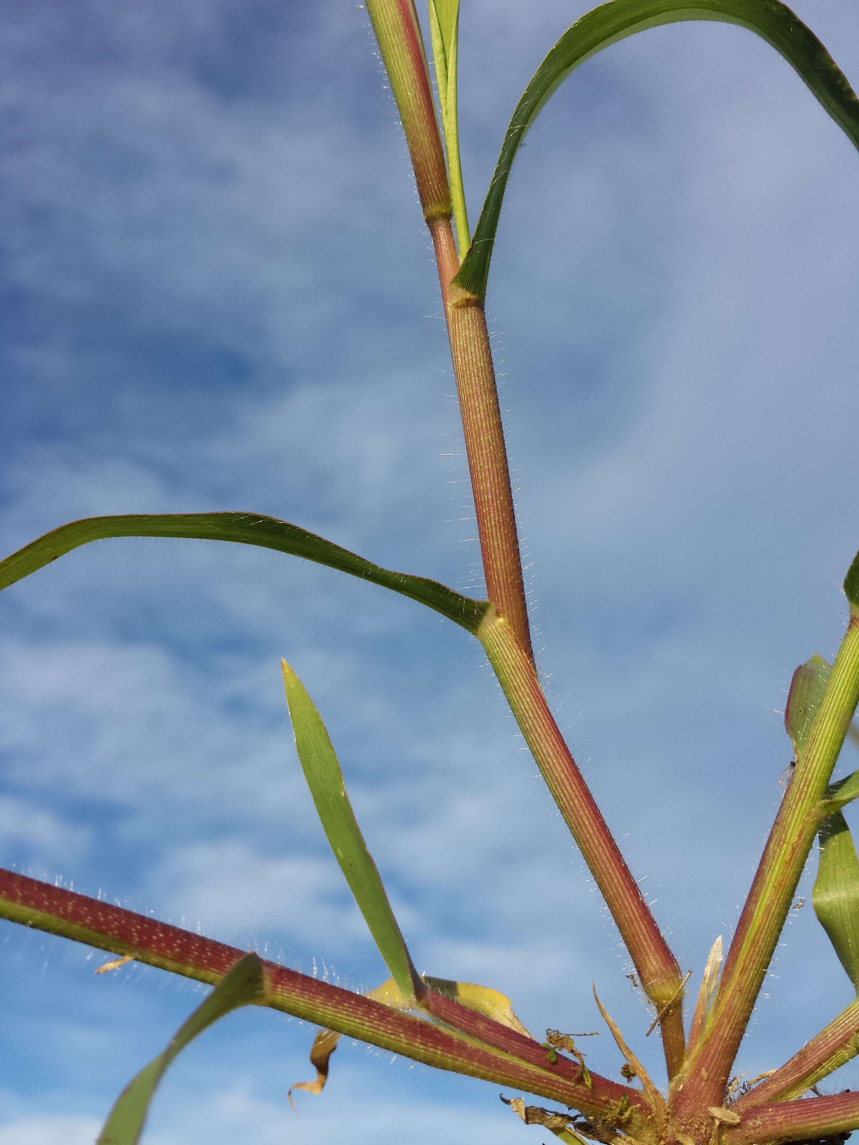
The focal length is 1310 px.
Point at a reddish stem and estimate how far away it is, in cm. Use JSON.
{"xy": [484, 440], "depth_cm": 11.6}
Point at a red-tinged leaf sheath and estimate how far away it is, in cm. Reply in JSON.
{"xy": [591, 835], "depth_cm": 10.7}
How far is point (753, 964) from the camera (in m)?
0.104
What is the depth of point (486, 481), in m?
0.116
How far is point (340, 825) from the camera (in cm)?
10.2
